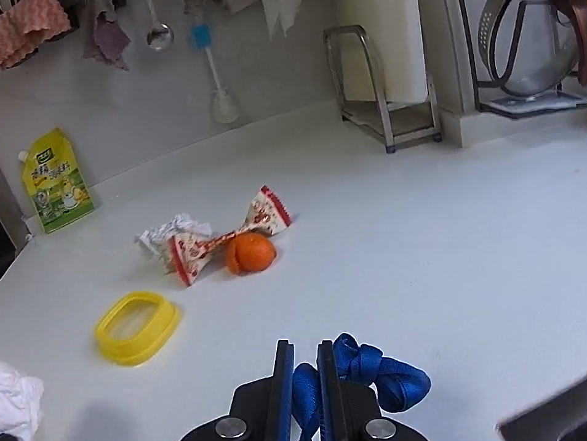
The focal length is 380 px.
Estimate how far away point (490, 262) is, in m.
0.256
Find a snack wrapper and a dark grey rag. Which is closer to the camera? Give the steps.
Snack wrapper: at (192, 251), depth ≈ 32.2 cm
Dark grey rag: at (107, 40), depth ≈ 43.4 cm
Depths: 32.2 < 43.4
Answer: snack wrapper
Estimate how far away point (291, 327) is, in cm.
25.8
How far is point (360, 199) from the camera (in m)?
0.383
